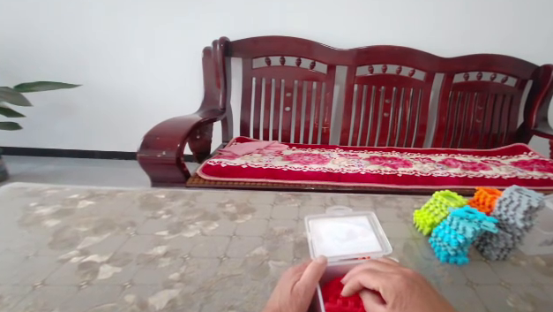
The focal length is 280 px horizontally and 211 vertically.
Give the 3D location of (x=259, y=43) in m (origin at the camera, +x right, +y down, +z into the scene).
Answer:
(-0.069, -0.660, 1.245)

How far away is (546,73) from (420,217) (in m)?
1.40

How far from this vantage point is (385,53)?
1218 millimetres

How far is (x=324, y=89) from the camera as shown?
133.4 cm

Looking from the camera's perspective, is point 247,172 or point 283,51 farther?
point 283,51

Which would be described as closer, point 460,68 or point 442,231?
point 442,231

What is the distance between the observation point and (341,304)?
324 mm

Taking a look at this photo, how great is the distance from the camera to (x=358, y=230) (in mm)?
438

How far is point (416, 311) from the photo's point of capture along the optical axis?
252 millimetres

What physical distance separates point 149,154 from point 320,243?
2.368 feet

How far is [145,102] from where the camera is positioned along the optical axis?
1.78 metres

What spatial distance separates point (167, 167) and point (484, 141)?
1498mm

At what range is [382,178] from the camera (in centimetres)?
94.6

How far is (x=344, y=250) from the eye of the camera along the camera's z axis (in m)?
0.41

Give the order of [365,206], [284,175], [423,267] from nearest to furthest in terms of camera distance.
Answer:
[423,267] < [365,206] < [284,175]

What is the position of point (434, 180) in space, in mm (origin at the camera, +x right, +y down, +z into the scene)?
(581, 125, 938)

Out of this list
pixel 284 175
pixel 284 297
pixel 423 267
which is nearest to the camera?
pixel 284 297

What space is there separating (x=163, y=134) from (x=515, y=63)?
164.8cm

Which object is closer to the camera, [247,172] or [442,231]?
[442,231]

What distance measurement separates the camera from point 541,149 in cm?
116.2

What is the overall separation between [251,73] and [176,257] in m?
1.12

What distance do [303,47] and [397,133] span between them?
717 mm

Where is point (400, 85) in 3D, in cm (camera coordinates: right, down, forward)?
(61.3, -46.7, 126.8)
